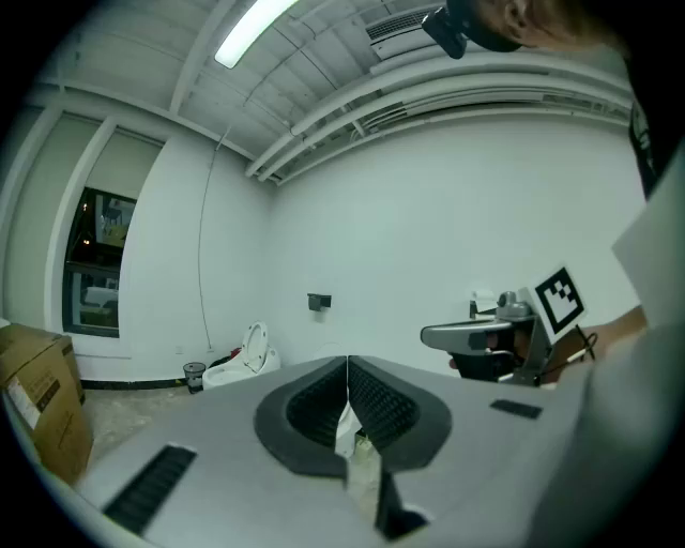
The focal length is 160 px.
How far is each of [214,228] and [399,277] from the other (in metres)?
1.922

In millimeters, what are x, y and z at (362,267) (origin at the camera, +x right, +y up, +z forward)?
(131, 51, 1175)

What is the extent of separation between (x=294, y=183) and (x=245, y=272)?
126.9 centimetres

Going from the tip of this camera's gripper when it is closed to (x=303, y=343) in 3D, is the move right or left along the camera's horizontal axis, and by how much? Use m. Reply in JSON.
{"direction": "left", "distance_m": 0.387}

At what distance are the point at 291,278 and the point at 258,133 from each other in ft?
5.911

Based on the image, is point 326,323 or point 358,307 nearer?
point 358,307

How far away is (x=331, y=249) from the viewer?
136.1 centimetres

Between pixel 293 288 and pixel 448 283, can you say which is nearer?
pixel 448 283

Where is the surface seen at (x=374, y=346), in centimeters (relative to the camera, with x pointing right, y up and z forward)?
(20.3, -49.7, 104.3)

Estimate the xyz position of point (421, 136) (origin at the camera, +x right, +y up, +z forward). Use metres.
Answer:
(0.635, 1.140, 1.022)

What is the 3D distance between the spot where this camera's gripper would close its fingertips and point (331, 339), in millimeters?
1235

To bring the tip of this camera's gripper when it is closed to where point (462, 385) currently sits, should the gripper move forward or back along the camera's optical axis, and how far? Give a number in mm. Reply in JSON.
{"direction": "back", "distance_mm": 51}

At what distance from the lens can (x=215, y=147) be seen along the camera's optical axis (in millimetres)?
1336

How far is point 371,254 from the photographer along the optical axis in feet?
3.762

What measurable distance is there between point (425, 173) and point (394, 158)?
1.051ft

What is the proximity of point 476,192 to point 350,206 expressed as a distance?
944mm

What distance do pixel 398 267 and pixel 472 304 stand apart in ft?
1.620

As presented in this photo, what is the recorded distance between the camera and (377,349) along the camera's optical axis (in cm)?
102.7

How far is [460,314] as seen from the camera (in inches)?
30.87

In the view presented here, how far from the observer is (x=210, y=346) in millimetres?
1380

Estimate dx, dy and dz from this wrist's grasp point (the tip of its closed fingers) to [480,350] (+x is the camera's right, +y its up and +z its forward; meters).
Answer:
(0.127, -0.023, 0.014)

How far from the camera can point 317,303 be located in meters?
1.234

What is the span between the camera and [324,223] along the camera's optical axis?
144.8cm

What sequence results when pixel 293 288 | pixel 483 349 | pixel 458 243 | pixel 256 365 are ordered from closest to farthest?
pixel 483 349 → pixel 458 243 → pixel 256 365 → pixel 293 288

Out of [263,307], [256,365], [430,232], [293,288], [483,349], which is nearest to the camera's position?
[483,349]

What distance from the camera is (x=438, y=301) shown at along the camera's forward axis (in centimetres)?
86.5

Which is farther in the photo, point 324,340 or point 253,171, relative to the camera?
point 253,171
